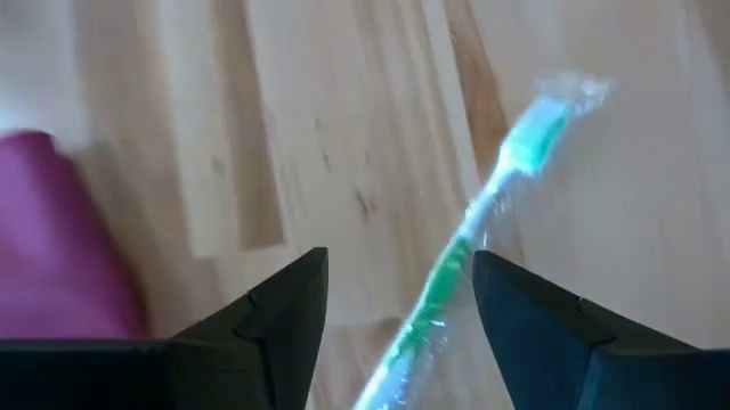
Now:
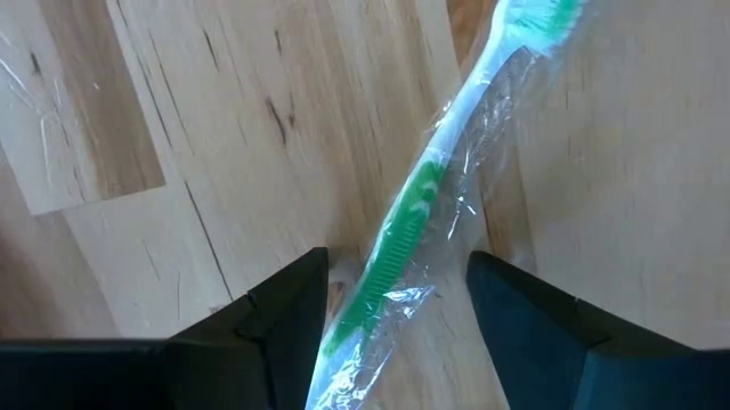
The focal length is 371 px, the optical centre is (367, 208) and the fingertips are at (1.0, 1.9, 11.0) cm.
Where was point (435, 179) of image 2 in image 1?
[465, 247]
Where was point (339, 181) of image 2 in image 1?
[400, 245]
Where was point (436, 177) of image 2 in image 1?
[465, 246]
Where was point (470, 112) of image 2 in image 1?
[487, 208]
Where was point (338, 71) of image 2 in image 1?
[403, 177]
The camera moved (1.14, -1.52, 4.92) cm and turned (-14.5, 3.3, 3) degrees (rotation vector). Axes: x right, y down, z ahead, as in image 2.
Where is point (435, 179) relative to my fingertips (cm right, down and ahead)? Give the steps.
Match in image 1: (465, 247)
Lens distortion: small
Without the rotation = (465, 247) rotated by (14.5, -3.3, -3) degrees = (442, 148)
Disparity in y = 148 − 179 = -31 px
Pixels from centre = 148 − 208 = -60 px
Depth = (focal length × move down − pixels from centre × move ahead) ÷ disparity = (371 × (-1.52) − (-60) × 4.92) ÷ (-31) = (-563.92 − (-295.2)) ÷ (-31) = -268.72 ÷ (-31) = 8.7 cm
Right of the camera = (x − centre x) × depth ÷ focal length = (435 − 367) × 8.7 ÷ 371 = 1.6 cm
Down from the camera = (y − centre y) × depth ÷ focal length = (179 − 208) × 8.7 ÷ 371 = -0.7 cm
From the fingertips = (right, down, depth) − fingertips = (1.6, -0.7, 8.7) − (1.0, 1.9, 11.0) = (0.6, -2.6, -2.3) cm
If I closed now, would that point be between the fingertips? no
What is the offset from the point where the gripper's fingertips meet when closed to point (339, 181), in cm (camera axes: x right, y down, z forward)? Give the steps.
Match in image 1: (400, 245)
Lens distortion: small
Without the rotation = (400, 245) rotated by (14.5, -3.3, -3) degrees = (378, 149)
Disparity in x = 378 − 339 = 39 px
Pixels from centre = 378 − 367 = 11 px
Depth = (focal length × move right − pixels from centre × move ahead) ÷ disparity = (371 × 1.14 − 11 × 4.92) ÷ 39 = (422.94 − 54.12) ÷ 39 = 368.82 ÷ 39 = 9.5 cm
Right of the camera = (x − centre x) × depth ÷ focal length = (339 − 367) × 9.5 ÷ 371 = -0.7 cm
Down from the camera = (y − centre y) × depth ÷ focal length = (181 − 208) × 9.5 ÷ 371 = -0.7 cm
From the fingertips = (right, down, depth) − fingertips = (-0.7, -0.7, 9.5) − (1.0, 1.9, 11.0) = (-1.7, -2.6, -1.5) cm
If I closed now, would that point be between the fingertips? no
